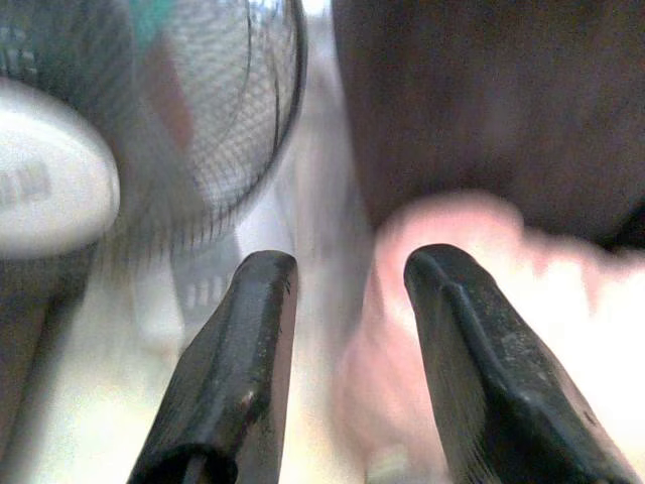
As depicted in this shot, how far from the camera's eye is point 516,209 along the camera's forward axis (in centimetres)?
28.5

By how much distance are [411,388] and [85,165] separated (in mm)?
243

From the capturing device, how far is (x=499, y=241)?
0.800 feet

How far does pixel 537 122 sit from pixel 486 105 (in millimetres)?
33

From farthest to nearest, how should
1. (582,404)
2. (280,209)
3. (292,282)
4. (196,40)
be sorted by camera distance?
(280,209), (196,40), (292,282), (582,404)

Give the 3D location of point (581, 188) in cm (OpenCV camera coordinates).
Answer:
(16.6, -3.2, 26.2)

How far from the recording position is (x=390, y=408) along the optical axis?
312 millimetres

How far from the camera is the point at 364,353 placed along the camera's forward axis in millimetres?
319

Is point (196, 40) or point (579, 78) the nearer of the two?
point (579, 78)

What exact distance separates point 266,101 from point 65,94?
0.12 metres

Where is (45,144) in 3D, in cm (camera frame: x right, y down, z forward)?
(-11.5, -3.8, 16.6)

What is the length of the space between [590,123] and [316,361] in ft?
1.37

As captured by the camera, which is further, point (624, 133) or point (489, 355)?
point (624, 133)

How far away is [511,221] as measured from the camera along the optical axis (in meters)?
0.25

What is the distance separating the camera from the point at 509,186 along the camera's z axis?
262 millimetres

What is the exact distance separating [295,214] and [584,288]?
1.344 ft

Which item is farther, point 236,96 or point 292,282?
point 236,96

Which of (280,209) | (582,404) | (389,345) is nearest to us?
(582,404)

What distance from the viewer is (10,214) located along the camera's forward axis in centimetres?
18.6

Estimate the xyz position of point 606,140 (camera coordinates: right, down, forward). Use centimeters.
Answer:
(15.5, -5.3, 22.2)

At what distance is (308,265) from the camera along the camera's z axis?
0.58 metres

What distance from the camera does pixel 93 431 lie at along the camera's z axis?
0.51 m

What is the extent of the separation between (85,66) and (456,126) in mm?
191
